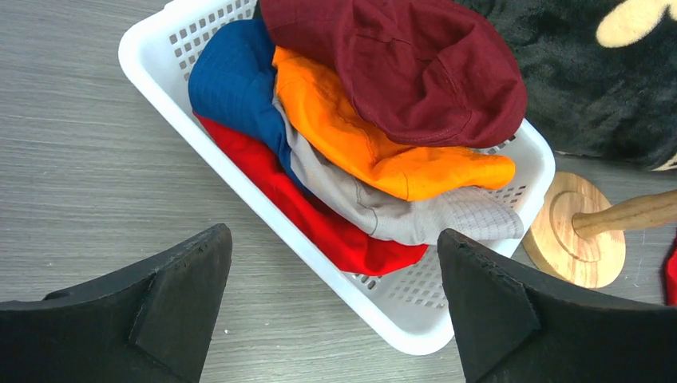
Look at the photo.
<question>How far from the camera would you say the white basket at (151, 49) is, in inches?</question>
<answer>Around 11.0 inches.</answer>
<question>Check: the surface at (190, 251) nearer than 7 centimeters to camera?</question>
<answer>Nope.</answer>
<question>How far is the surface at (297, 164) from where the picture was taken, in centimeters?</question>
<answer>Estimated at 26.6 centimeters.</answer>
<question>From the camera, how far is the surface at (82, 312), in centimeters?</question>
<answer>The camera is 6.2 centimeters from the surface at (82, 312).</answer>
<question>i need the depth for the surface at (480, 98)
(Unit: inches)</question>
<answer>Around 11.4 inches.</answer>
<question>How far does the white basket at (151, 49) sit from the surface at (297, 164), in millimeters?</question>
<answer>They're about 154 millimeters apart.</answer>
